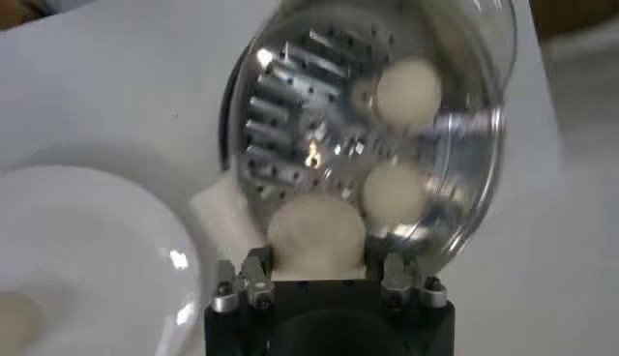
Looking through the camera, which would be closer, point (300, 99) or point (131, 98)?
point (300, 99)

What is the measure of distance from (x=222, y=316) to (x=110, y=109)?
1.219 feet

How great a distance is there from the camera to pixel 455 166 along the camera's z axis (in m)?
0.383

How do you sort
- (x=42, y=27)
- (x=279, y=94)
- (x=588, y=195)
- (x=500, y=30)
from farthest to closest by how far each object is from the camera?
(x=588, y=195), (x=500, y=30), (x=42, y=27), (x=279, y=94)

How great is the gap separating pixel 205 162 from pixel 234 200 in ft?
0.666

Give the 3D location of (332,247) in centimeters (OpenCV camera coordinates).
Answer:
(1.5, 4.6, 23.3)

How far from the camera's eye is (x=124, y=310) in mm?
423

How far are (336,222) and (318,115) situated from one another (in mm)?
151

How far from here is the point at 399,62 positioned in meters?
0.374

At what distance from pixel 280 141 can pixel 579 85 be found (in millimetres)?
858

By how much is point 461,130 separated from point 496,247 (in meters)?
0.409

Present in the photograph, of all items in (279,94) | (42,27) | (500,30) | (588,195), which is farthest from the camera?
(588,195)

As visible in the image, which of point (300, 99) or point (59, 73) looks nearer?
point (300, 99)

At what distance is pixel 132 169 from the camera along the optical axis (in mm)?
417

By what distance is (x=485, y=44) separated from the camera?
329 millimetres

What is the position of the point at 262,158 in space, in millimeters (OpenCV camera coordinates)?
(-51, -26, 330)

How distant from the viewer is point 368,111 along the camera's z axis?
36.7 centimetres

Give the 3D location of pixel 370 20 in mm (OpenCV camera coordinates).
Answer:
(66, -182, 354)

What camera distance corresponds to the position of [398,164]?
37.1 centimetres

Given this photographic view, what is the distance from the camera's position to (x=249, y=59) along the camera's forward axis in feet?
0.803

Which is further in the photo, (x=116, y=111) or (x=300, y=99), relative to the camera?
(x=116, y=111)

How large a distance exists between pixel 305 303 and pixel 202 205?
0.151 meters

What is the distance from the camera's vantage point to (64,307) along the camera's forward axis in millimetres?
400
